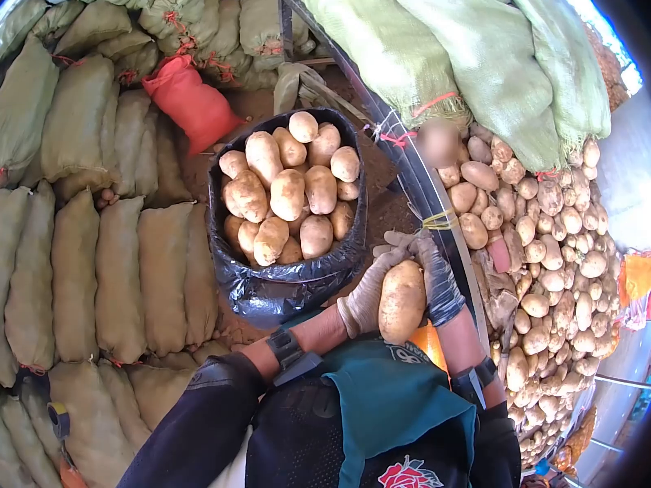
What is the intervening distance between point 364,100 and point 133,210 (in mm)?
967

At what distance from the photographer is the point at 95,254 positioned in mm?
691

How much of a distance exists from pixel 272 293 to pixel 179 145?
4.041 ft

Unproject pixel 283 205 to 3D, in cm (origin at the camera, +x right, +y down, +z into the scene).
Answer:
(-8.7, -8.2, 51.8)

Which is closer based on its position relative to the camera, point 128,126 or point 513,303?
point 513,303

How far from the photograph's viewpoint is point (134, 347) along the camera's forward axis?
0.705 m

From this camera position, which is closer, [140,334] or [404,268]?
[404,268]

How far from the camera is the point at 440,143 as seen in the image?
1.488 ft

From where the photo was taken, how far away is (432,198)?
1.614ft

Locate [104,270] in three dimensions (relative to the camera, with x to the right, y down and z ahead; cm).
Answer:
(-86.4, 9.9, 69.8)

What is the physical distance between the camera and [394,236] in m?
0.381

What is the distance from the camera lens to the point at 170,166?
1148mm

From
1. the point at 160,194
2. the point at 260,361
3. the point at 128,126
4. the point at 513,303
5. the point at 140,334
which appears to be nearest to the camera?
the point at 260,361

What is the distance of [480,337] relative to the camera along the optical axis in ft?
1.455

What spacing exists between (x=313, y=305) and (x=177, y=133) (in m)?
1.364

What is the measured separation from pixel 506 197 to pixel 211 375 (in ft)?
2.120

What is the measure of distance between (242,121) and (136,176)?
684 mm

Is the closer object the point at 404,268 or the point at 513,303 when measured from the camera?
the point at 404,268

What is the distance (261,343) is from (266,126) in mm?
518

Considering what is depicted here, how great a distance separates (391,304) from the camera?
32.0cm

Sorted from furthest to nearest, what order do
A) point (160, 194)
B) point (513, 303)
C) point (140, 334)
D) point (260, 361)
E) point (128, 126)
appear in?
1. point (160, 194)
2. point (128, 126)
3. point (140, 334)
4. point (513, 303)
5. point (260, 361)

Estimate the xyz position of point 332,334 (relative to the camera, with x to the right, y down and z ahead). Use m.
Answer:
(0.012, 0.127, 0.336)

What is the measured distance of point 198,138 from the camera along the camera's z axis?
113.9 cm
